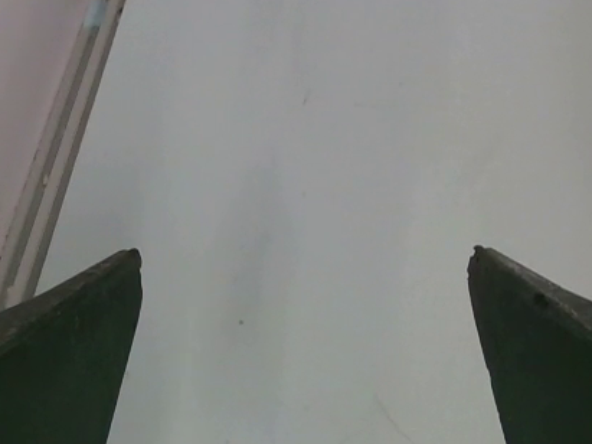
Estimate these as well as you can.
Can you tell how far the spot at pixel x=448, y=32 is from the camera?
It's about 42 cm away.

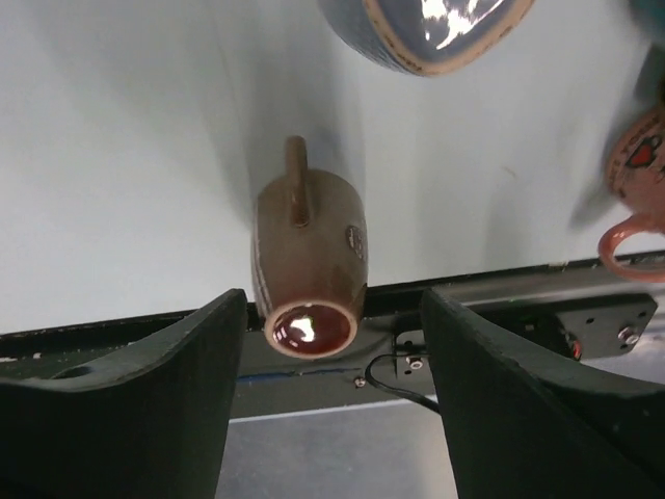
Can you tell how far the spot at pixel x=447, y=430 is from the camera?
It's about 12 cm away.

